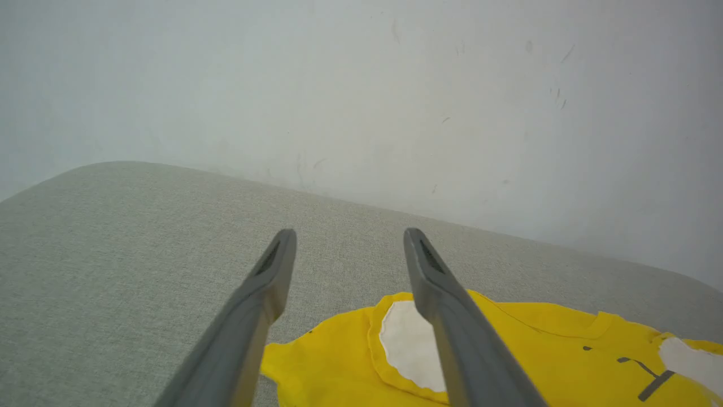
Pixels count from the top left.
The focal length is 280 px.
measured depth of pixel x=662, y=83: 42.4 cm
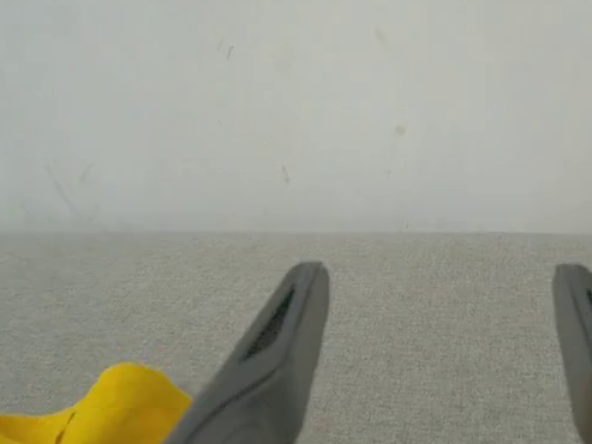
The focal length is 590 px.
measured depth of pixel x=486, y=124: 54.1 cm
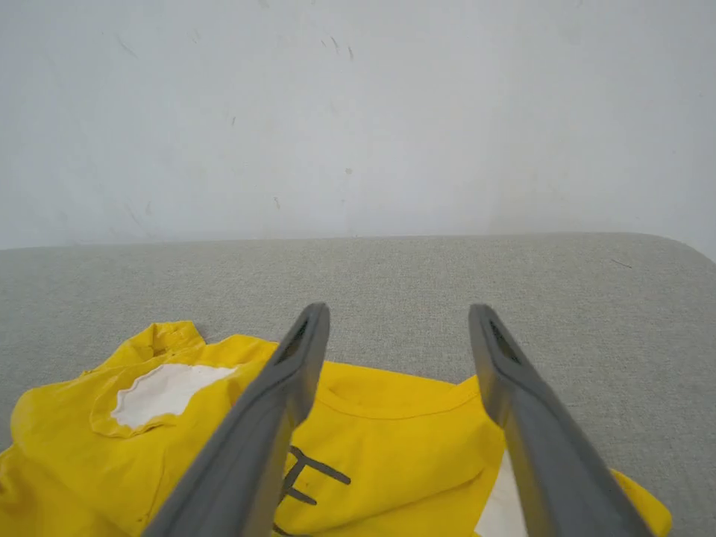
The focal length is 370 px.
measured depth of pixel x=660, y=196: 48.4 cm
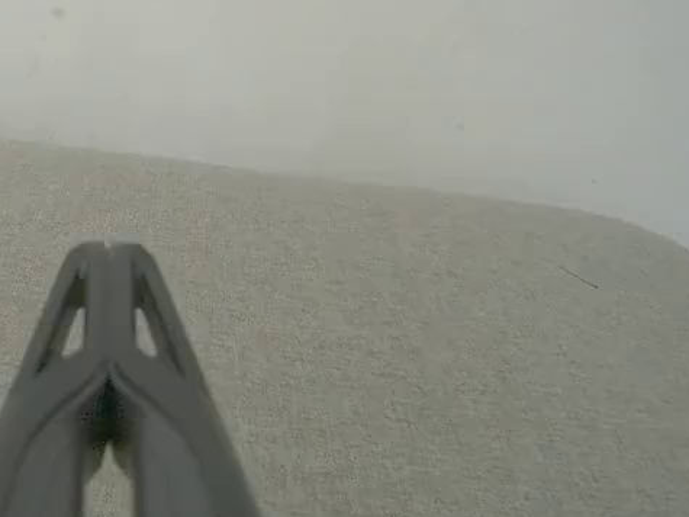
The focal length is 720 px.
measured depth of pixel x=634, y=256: 49.2 cm
